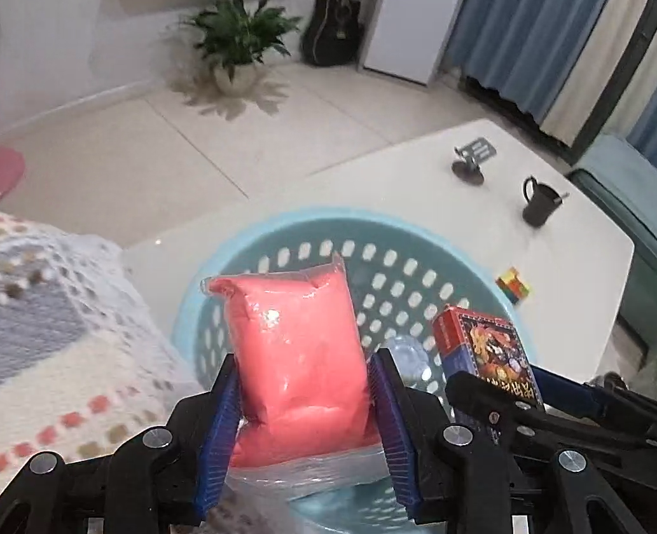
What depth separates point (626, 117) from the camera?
65.87 inches

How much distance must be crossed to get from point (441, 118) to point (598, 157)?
988 millimetres

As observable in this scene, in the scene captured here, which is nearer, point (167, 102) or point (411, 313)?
point (411, 313)

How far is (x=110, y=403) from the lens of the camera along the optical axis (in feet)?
0.411

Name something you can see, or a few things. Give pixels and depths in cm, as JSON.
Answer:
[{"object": "crocheted blanket", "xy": [11, 342], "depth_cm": 12.3}, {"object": "pink plastic-wrapped pack", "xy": [294, 348], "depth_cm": 10.6}]

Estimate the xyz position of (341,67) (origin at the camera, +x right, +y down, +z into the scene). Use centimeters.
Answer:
(9.1, -126.8, 226.0)

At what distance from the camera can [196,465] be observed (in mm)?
69

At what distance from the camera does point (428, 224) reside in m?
0.769

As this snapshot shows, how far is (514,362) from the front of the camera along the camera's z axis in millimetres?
206

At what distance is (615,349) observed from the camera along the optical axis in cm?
119.3

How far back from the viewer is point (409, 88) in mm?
2271

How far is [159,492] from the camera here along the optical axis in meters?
0.060

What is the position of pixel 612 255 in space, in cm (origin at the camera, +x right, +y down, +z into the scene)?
(81.1, -3.1, 90.4)

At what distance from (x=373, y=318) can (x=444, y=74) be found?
8.551ft

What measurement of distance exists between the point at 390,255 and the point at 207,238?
35.2 centimetres

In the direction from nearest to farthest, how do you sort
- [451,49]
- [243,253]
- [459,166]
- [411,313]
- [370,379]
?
[370,379] → [243,253] → [411,313] → [459,166] → [451,49]

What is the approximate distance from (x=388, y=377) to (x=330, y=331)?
2.2 cm

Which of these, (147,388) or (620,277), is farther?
(620,277)
